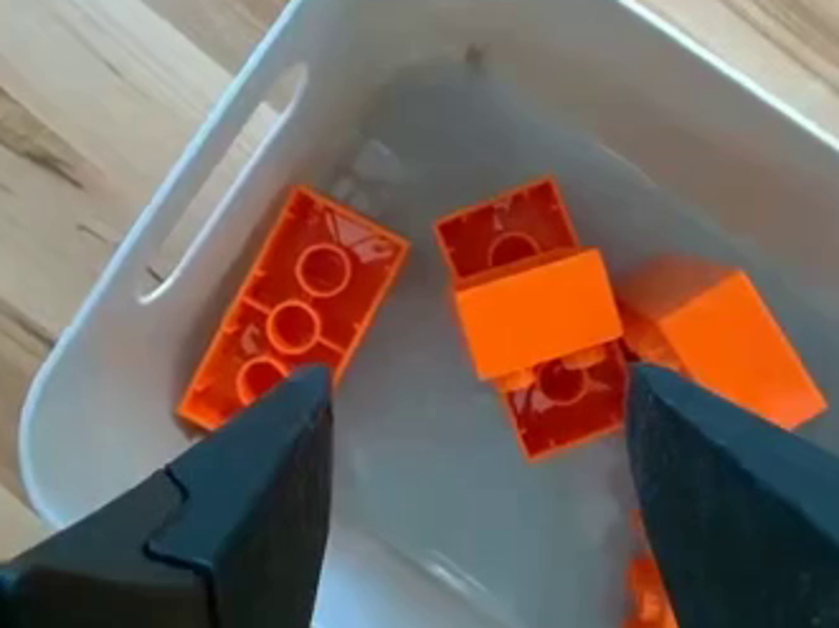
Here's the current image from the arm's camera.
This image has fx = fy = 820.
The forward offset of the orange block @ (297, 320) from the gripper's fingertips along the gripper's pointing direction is 9.1 centimetres.
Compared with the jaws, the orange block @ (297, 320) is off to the left.
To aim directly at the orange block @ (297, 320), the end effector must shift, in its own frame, down.
